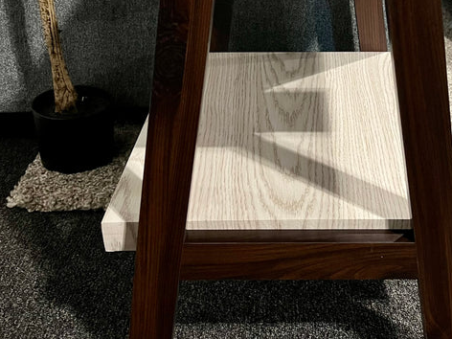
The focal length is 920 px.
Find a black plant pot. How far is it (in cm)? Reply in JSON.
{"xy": [75, 131], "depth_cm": 158.1}
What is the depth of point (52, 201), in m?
1.530
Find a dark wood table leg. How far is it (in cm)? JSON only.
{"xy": [169, 150], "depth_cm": 103.9}
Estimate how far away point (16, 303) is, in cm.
129.3
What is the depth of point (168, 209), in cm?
106.1
